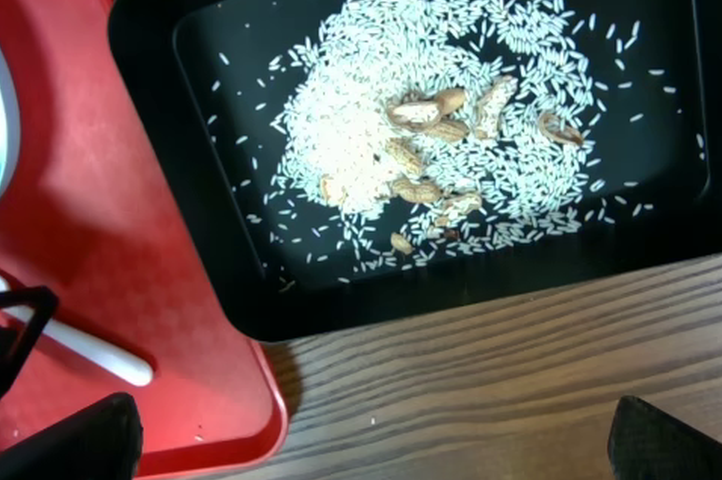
### which closer to fingertip, the black tray at pixel [706, 8] or the red tray at pixel [82, 233]
black tray

